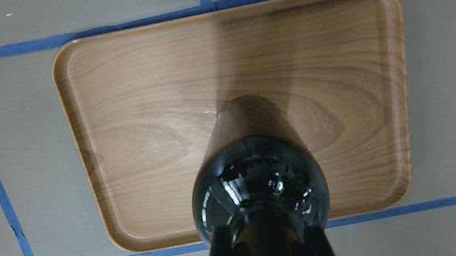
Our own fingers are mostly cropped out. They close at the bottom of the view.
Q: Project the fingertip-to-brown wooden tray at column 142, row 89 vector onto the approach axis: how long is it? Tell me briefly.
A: Estimated 0.200 m.
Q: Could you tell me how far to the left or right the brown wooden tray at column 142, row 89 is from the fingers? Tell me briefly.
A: Estimate: 0.102 m left.
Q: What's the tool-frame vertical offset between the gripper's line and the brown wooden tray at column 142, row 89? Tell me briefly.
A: Target offset 0.057 m up.
